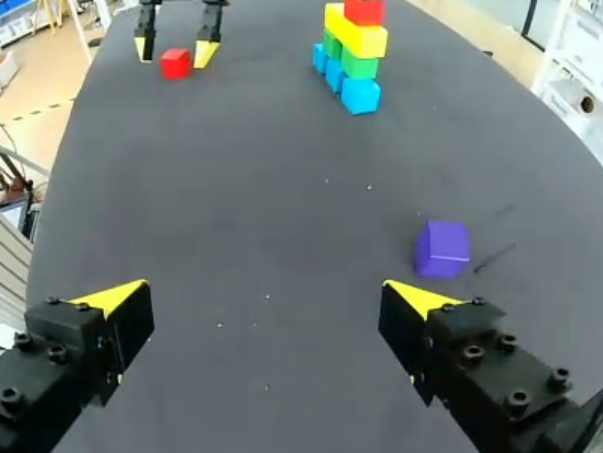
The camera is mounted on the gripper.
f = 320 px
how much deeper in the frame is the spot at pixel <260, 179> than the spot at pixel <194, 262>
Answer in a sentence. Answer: The spot at pixel <260, 179> is more remote from the camera than the spot at pixel <194, 262> by 1.8 inches.
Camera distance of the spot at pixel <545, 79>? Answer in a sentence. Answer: The range from the camera to the spot at pixel <545, 79> is 43.7 inches.
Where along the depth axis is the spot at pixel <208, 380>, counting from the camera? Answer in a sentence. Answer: The spot at pixel <208, 380> has a depth from the camera of 7.0 inches.
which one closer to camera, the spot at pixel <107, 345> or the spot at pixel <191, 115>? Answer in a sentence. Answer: The nearer to the camera, of the spot at pixel <107, 345> and the spot at pixel <191, 115>, is the spot at pixel <107, 345>.
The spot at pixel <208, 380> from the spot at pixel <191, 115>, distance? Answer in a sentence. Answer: Between the spot at pixel <208, 380> and the spot at pixel <191, 115>, the distance is 10.5 inches.
